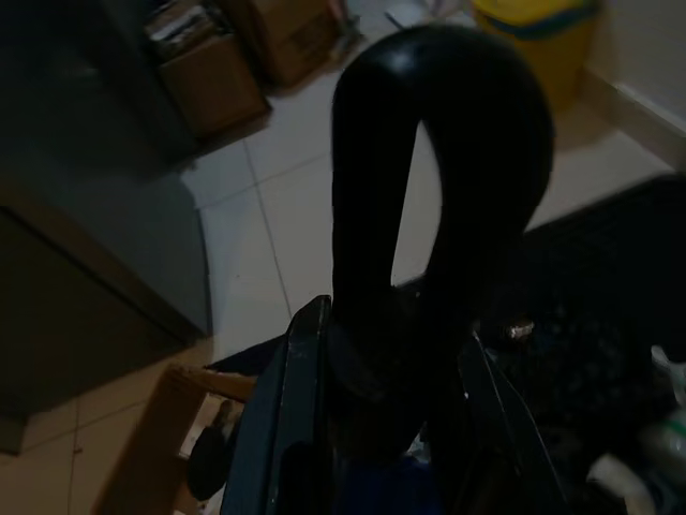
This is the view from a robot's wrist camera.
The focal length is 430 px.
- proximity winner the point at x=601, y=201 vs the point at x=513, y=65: The point at x=513, y=65
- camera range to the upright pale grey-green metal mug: Can't see any upright pale grey-green metal mug
